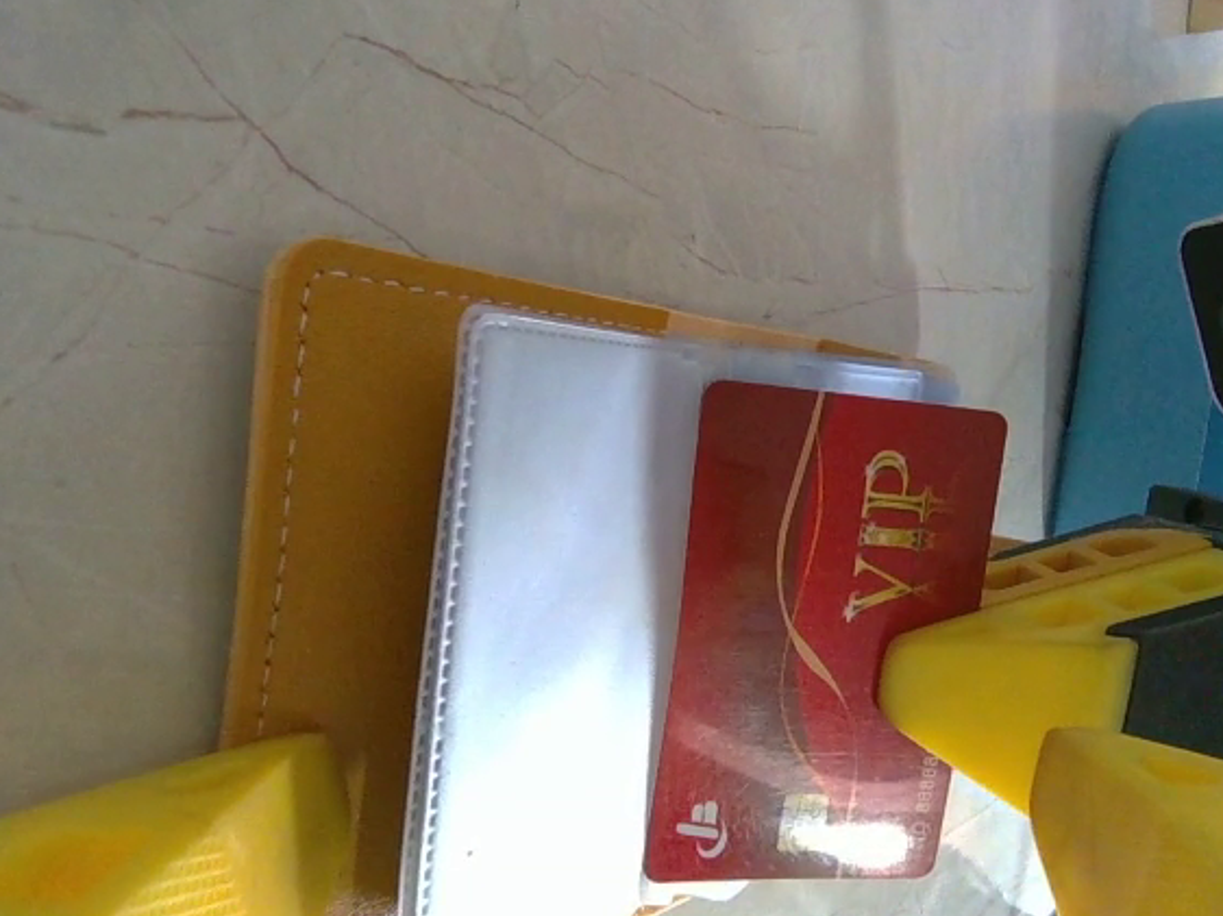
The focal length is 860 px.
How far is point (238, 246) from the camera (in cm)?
8.2
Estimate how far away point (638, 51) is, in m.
0.12
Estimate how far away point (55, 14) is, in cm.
6.9
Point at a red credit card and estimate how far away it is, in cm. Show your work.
Location: (843, 512)
Opposite edges: (795, 874), (856, 397)
Span in pixels = sqrt((856 - 795)^2 + (874 - 397)^2) = 481 px
Physical span: about 8.3 cm
Depth = focal length * physical span / span in pixels = 860 * 8.3 / 481 = 14.8 cm
